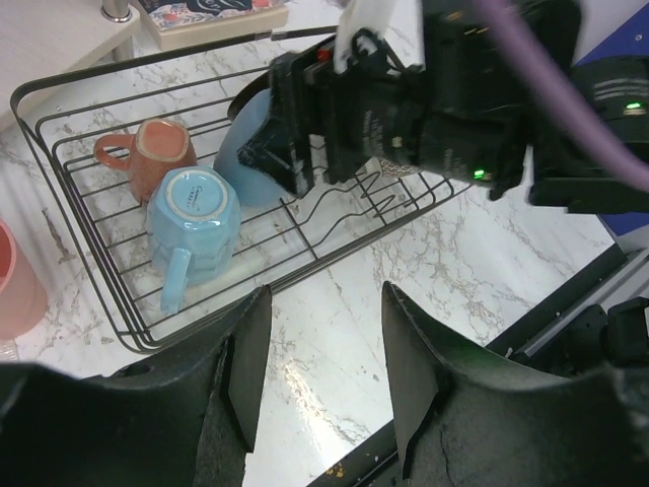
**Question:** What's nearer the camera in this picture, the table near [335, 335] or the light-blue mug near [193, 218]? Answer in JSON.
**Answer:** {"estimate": "light-blue mug"}

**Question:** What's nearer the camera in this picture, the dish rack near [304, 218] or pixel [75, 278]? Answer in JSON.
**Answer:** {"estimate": "pixel [75, 278]"}

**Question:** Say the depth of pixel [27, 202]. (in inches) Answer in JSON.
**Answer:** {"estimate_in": 15.6}

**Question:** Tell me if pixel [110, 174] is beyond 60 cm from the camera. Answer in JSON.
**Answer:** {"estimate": false}

